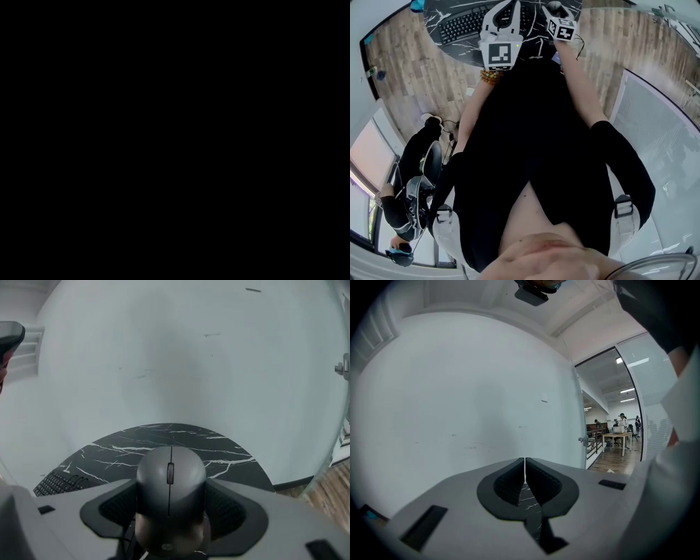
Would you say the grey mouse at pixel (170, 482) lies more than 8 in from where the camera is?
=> No.
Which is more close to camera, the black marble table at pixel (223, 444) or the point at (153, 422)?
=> The black marble table at pixel (223, 444), by the look of it.
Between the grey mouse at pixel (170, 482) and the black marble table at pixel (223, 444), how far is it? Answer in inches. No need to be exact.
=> ~13 in
